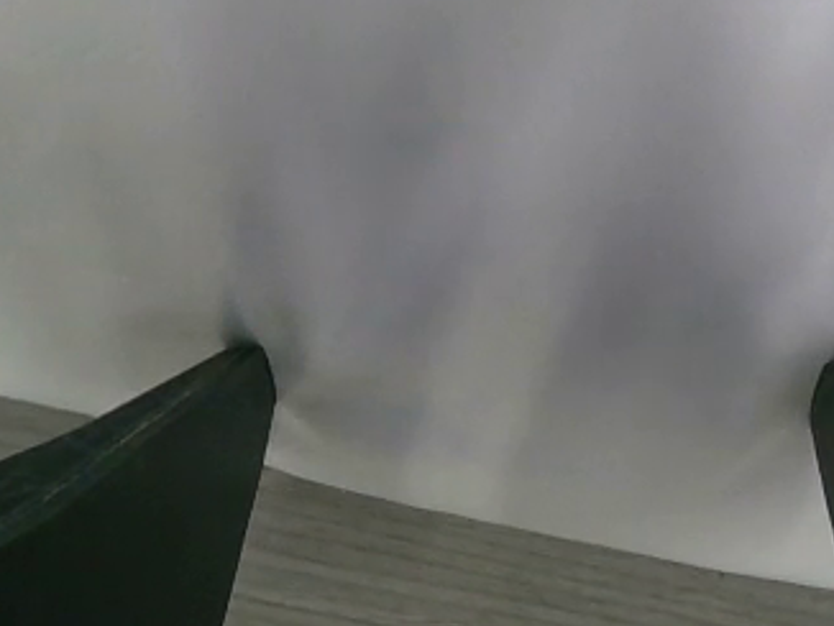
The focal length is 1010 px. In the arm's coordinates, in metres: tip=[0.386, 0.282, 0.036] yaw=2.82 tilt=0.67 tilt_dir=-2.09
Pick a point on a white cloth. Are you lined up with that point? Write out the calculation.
White cloth: at (582, 42)
Where the gripper would land if lowered vertically: (535, 385)
Gap right in the picture ≈ 0.004 m
Gap up in the picture ≈ 0.050 m
Picture right, in the arm's axes = (cos(yaw), sin(yaw)) = (cos(2.82), sin(2.82)) = (-0.949, 0.316)
Picture up, in the arm's axes = (-sin(yaw), cos(yaw)) = (-0.316, -0.949)
Move = gap right * picture right + gap up * picture up = 0.004 * (-0.949, 0.316) + 0.050 * (-0.316, -0.949) = (-0.020, -0.046) m
Goal = tip + move = (0.386, 0.282) + (-0.020, -0.046) = (0.366, 0.236) m
Distance to move = sqrt((-0.020)^2 + (-0.046)^2) = 0.050 m
Lined up (within 0.02 m)? 0.050 >= 0.02, so no
